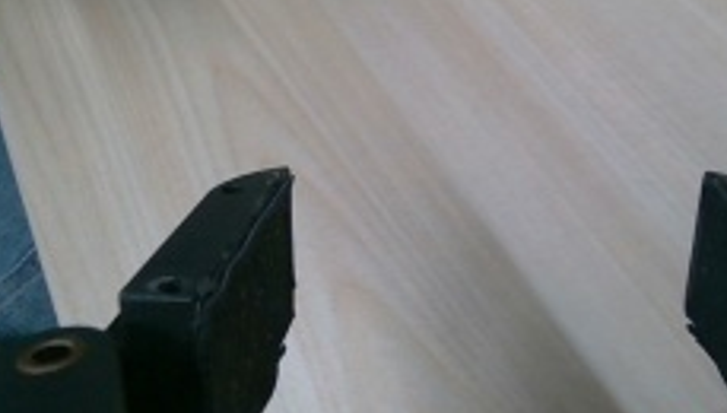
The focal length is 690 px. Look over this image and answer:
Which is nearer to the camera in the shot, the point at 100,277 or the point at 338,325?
the point at 338,325

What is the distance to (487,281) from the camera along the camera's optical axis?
6.36 inches

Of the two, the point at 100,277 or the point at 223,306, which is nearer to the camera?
the point at 223,306

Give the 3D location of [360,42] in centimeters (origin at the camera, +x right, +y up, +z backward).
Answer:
(-0.1, 4.8, -20.2)

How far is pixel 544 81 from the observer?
17.8 centimetres

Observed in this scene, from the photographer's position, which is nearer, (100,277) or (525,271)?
(525,271)

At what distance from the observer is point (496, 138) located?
17.6 cm

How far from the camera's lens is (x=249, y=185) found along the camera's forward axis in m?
0.096

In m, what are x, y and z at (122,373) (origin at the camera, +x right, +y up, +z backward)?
(-0.024, -0.017, -0.072)

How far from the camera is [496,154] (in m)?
0.174

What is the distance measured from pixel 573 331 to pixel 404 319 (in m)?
0.039

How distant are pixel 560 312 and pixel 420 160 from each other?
0.176ft

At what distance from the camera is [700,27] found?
0.170 metres

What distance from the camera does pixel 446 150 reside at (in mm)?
179

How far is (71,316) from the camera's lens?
19.4 cm

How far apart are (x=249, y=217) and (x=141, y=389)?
0.023m

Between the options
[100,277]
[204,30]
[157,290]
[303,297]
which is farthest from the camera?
[204,30]

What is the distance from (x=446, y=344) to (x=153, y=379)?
9.7cm

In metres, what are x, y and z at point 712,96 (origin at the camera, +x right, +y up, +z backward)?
(0.086, 0.027, -0.161)

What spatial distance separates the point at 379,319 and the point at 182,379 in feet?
0.322

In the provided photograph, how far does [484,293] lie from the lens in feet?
0.526

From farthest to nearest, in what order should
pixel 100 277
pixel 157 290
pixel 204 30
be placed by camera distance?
pixel 204 30, pixel 100 277, pixel 157 290

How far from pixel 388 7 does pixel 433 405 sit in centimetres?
11.5
